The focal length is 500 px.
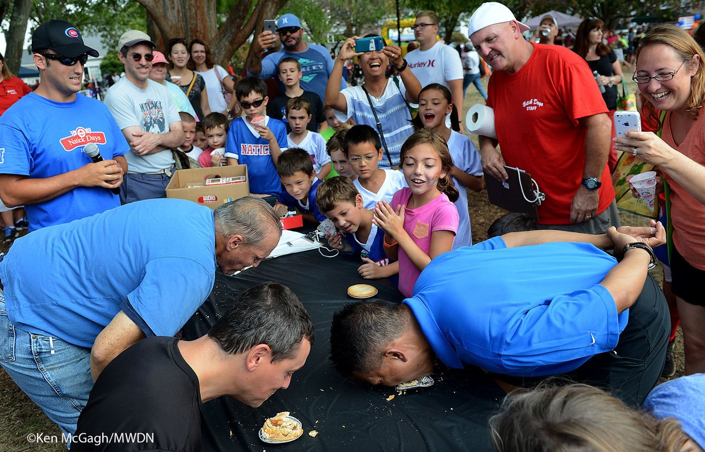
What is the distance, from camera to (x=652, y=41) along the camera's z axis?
87.2 inches

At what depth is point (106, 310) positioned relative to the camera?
2.05m

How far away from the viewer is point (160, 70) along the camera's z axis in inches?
195

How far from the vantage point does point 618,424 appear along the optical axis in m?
0.96

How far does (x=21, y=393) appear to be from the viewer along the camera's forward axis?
323 cm

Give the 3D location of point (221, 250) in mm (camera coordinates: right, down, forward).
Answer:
(-566, 108, 2174)

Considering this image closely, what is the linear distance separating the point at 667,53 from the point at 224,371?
2.21m

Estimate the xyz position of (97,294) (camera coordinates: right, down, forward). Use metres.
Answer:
(-1.03, 0.28, 2.02)

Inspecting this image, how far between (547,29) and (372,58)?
17.4ft

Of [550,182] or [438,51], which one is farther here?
[438,51]

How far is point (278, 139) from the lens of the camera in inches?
188

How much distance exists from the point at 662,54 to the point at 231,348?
2.14 m

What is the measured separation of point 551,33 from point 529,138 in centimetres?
652

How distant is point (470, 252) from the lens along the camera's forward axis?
2143 mm

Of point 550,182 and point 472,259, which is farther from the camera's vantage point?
point 550,182

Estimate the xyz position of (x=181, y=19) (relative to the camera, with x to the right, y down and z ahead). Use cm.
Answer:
(-273, -330, 801)

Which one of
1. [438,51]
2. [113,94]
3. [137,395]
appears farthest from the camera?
[438,51]

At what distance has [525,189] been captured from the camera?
315 cm

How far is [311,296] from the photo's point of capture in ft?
9.98

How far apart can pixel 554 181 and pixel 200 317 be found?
233 centimetres

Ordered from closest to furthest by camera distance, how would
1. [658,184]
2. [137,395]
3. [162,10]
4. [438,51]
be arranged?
[137,395] < [658,184] < [438,51] < [162,10]

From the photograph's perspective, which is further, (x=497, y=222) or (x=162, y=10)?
(x=162, y=10)

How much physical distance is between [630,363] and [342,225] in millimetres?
1893
